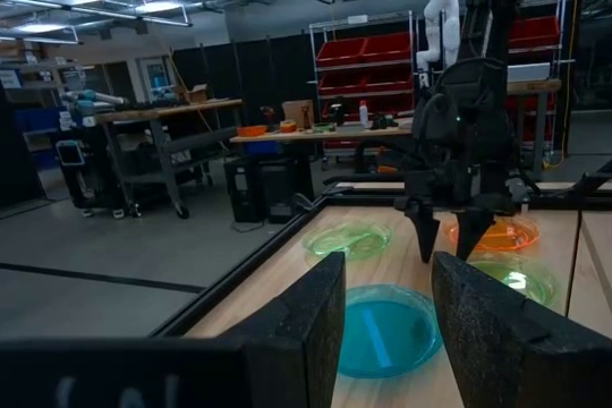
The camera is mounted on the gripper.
- Forward gap along the tool axis between gripper tips and the blue plate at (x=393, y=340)?
[A] 486mm [B] 227mm [C] 1041mm [D] 2228mm
- B
